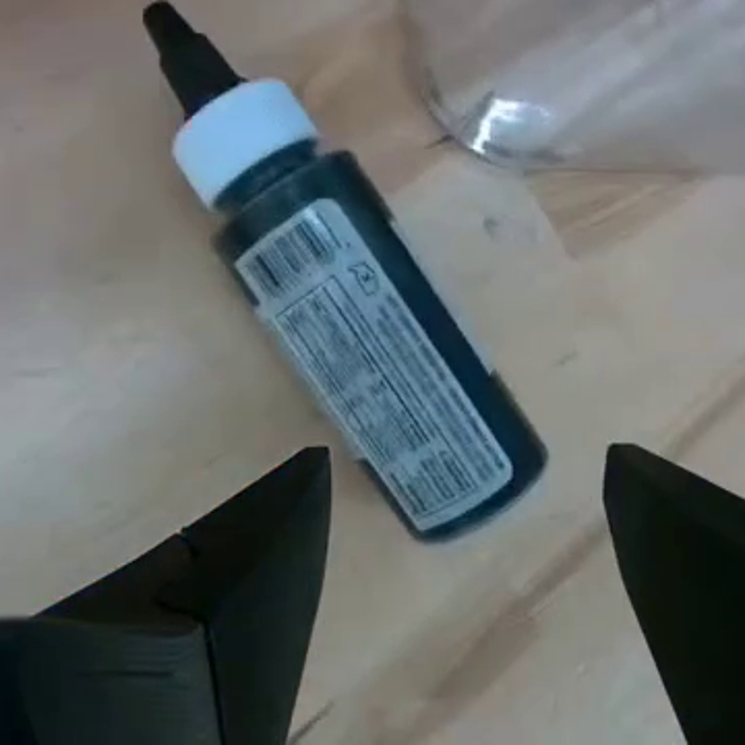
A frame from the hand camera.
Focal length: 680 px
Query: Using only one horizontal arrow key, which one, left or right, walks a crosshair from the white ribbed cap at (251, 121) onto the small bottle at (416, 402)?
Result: right
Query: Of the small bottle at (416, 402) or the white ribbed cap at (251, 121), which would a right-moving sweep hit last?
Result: the small bottle
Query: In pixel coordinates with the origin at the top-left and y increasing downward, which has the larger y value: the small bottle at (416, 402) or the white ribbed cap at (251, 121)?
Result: the small bottle
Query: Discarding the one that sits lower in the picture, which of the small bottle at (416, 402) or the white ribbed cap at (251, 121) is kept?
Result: the white ribbed cap
